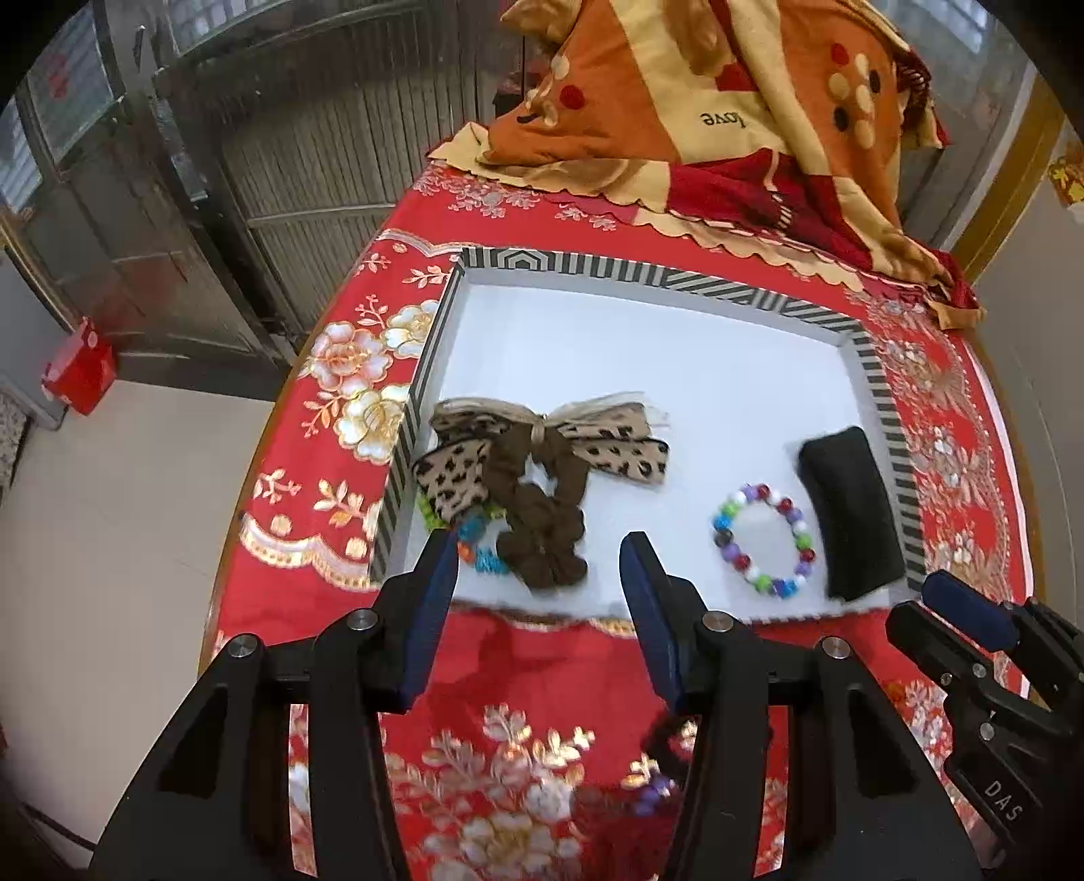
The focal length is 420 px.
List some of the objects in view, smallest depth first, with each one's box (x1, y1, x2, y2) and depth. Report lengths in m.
- brown scrunchie: [482, 424, 589, 590]; 0.193 m
- colorful bead bracelet: [713, 484, 816, 599]; 0.201 m
- colorful bead bracelet: [417, 493, 510, 574]; 0.203 m
- black fabric pouch: [797, 426, 904, 601]; 0.211 m
- leopard print bow: [413, 394, 669, 523]; 0.218 m
- white tray: [377, 248, 924, 621]; 0.271 m

